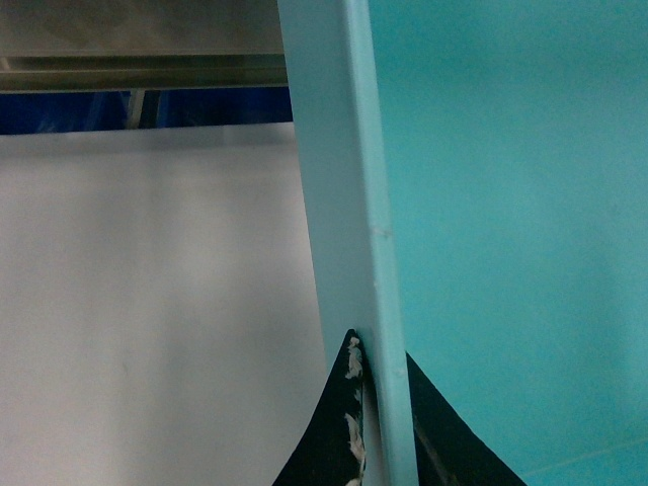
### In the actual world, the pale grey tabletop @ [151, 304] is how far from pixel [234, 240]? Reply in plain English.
It's about 9.0 centimetres.

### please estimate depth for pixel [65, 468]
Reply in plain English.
It's about 28.1 centimetres away.

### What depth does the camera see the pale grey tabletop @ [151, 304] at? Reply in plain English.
Roughly 34.3 centimetres.

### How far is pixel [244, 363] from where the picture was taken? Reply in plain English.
Approximately 33.1 centimetres.

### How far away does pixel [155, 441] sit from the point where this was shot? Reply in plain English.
Close to 29.7 centimetres.

